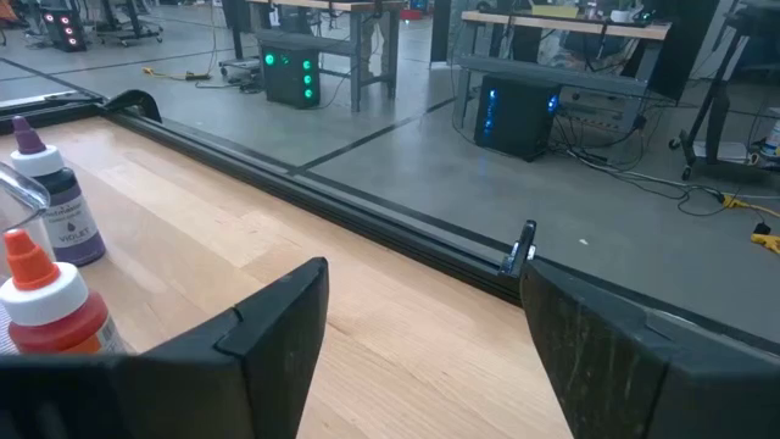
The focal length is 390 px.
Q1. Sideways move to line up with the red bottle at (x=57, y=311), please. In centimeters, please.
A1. 15.5 cm to the left.

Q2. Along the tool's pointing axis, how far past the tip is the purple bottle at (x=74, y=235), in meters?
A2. 0.187 m forward.

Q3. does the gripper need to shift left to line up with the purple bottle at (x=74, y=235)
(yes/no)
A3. yes

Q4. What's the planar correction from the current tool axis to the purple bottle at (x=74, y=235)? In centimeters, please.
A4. 26.0 cm to the left; 6.7 cm down.

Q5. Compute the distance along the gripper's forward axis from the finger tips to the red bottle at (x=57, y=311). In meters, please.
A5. Roughly 0.048 m.

